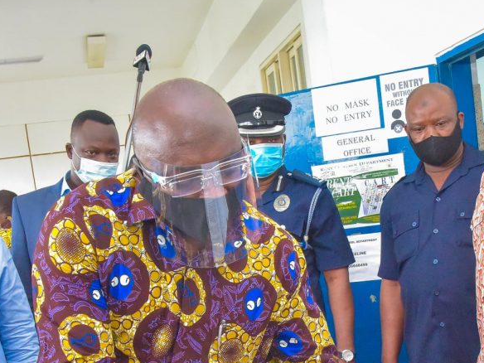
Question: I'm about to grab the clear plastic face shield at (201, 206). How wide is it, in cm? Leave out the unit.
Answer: 25.0

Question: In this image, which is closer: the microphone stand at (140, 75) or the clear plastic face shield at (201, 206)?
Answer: clear plastic face shield

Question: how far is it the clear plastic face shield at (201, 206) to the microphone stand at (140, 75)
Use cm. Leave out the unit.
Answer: 142.4

